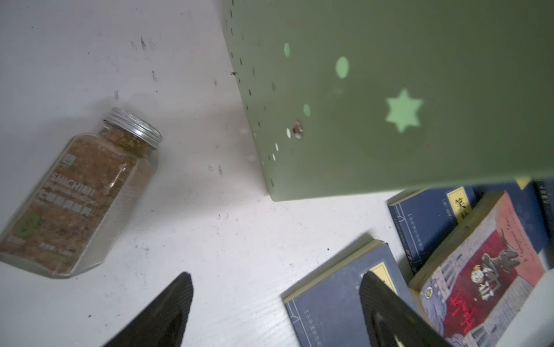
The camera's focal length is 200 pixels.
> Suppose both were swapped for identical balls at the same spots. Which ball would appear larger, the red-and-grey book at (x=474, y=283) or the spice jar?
the spice jar
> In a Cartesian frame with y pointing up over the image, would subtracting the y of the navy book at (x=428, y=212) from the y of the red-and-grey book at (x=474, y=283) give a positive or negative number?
negative
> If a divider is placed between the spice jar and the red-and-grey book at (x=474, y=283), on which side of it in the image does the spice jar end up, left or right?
left
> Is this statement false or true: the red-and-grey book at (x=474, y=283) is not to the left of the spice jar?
true
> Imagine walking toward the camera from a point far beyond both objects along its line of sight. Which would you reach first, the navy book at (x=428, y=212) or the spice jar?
the navy book
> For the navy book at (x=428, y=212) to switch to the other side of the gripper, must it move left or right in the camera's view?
left
